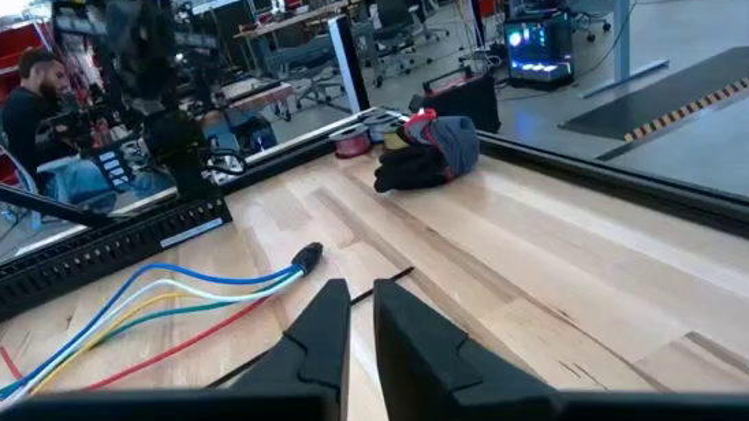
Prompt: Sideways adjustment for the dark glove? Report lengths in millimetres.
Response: 90 right

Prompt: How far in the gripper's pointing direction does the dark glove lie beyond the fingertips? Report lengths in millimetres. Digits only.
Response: 407

